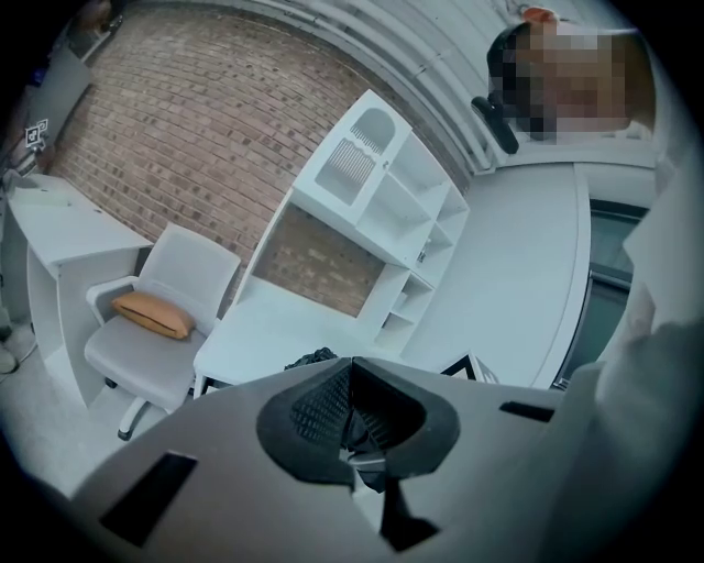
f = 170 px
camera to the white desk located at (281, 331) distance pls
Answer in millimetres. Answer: 578
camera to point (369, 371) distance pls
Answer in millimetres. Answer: 87
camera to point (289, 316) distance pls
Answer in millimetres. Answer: 735
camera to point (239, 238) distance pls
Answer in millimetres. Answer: 757
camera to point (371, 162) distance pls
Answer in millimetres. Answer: 633
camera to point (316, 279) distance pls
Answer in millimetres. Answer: 983
